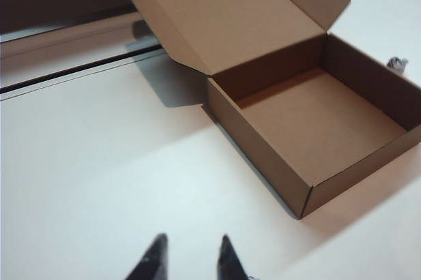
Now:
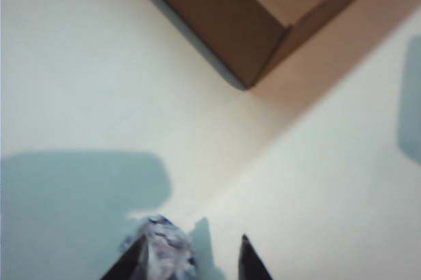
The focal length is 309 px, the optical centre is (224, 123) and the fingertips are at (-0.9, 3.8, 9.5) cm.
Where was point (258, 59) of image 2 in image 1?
[302, 201]
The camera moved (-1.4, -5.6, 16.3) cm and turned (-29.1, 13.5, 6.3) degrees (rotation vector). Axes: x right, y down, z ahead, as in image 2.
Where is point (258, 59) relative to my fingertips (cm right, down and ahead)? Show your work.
In image 1: (302, 201)
Lens distortion: small
Corrected for the turn = (302, 201) rotated by (29.1, -13.5, -6.3) degrees = (226, 35)
Disparity in x = 226 - 258 = -32 px
Pixels from centre = 226 - 224 = 2 px
Depth = (focal length * move right - pixels from centre * move ahead) / disparity = (309 * (-1.4) - 2 * 16.3) / (-32) = (-432.6 - 32.6) / (-32) = -465.2 / (-32) = 14.5 cm
Right of the camera = (x - centre x) * depth / focal length = (258 - 224) * 14.5 / 309 = 1.6 cm
Down from the camera = (y - centre y) * depth / focal length = (59 - 123) * 14.5 / 309 = -3.0 cm
From the fingertips = (right, down, depth) - fingertips = (1.6, -3.0, 14.5) - (-0.9, 3.8, 9.5) = (2.5, -6.8, 5.0) cm
Between the fingers? no
